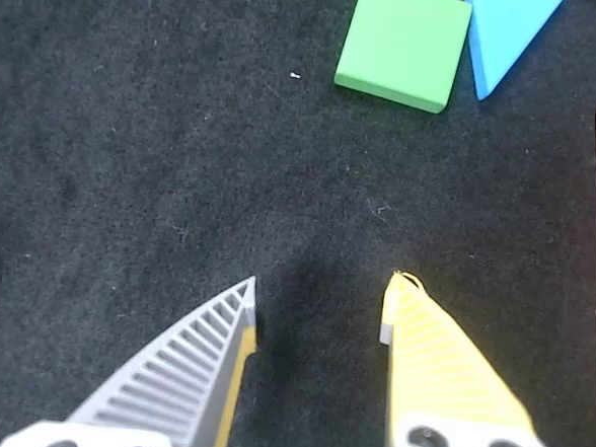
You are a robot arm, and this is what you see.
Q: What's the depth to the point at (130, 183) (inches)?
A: Around 5.9 inches.
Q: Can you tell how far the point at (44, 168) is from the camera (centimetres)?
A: It's roughly 15.1 centimetres from the lens.
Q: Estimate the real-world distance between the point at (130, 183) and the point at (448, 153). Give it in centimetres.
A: Looks like 10.6 centimetres.
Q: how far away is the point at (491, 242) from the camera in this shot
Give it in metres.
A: Depth: 0.151 metres.
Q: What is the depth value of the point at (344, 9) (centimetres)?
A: It's roughly 16.1 centimetres from the lens.
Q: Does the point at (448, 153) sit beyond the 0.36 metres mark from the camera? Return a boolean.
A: False
